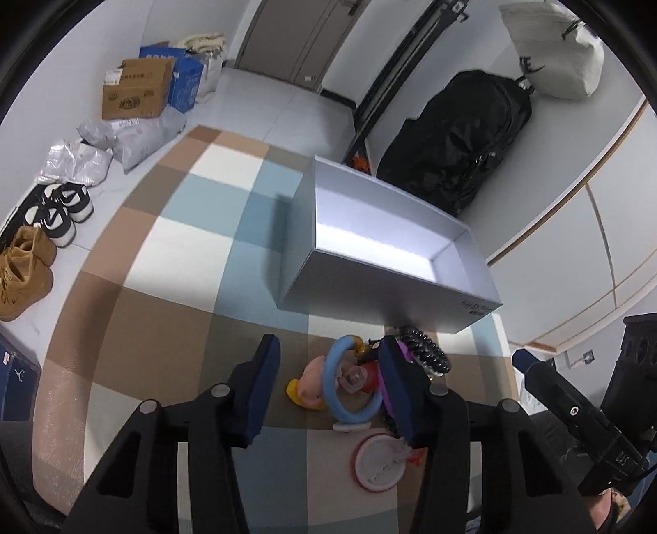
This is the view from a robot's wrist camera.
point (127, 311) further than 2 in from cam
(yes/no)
Yes

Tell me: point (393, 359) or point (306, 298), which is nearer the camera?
Point (393, 359) is nearer the lens.

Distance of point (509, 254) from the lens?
The camera is 16.8 in from point (509, 254).

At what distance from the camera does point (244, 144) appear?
Depth: 9.9 in.

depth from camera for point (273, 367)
3.9 in.

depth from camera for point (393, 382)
Roughly 3.5 in from the viewpoint.

